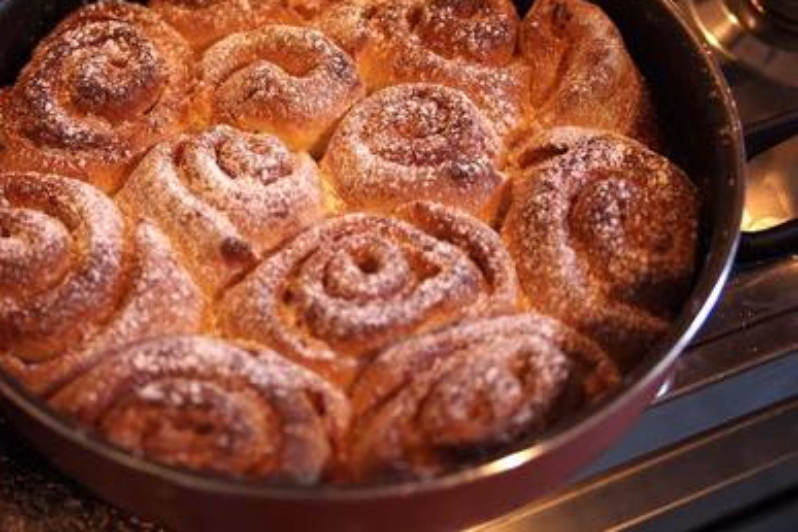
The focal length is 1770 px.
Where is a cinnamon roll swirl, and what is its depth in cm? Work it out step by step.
Location: (370, 285)
Edges: (219, 322), (506, 252)
Size in pixels = √((506 - 219)² + (322 - 252)²) = 295 px
Physical size ≈ 9.3 cm
Distance = focal length × physical size / size in pixels = 1770 × 9.3 / 295 = 55.8 cm
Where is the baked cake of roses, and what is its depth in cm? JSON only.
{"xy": [322, 213], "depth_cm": 59.6}
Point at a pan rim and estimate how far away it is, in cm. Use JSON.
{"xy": [324, 489], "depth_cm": 49.8}
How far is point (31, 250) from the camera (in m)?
0.561
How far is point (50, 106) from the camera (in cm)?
60.7
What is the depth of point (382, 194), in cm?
58.9
